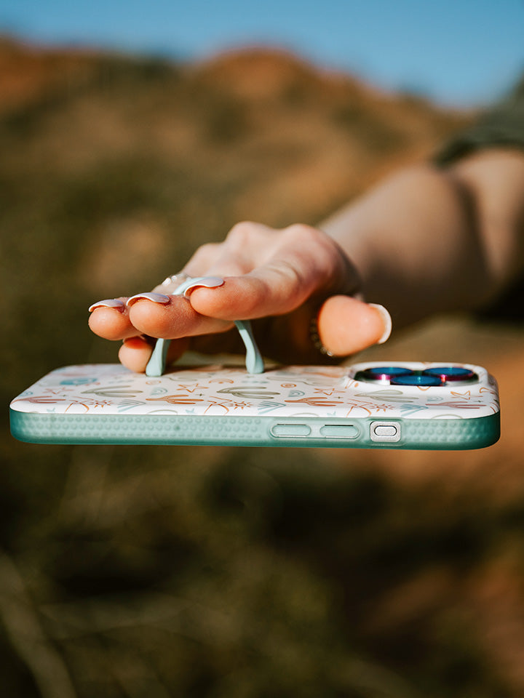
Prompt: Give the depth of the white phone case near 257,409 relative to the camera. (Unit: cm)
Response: 30.5 cm

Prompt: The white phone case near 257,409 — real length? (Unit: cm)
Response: 14.8 cm

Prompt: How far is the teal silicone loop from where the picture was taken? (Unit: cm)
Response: 33.8 cm

